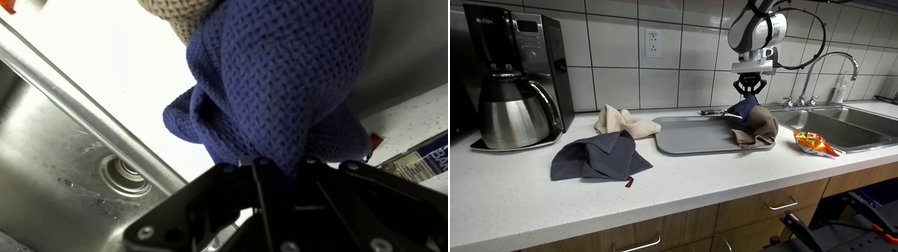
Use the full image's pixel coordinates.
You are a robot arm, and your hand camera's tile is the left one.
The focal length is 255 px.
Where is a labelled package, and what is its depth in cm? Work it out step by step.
Pixel: (419, 161)
Edges: (411, 148), (427, 179)
Apparent span = sqrt((427 - 411)**2 + (179 - 148)**2) = 35 px
True span ~ 3.4 cm
Distance from the camera = focal length * true span / apparent span = 255 * 3.4 / 35 = 24.8 cm
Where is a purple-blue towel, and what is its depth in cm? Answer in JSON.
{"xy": [280, 77], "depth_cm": 12.3}
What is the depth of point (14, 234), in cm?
49.9
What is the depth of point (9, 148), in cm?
53.5
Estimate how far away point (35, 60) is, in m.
0.281
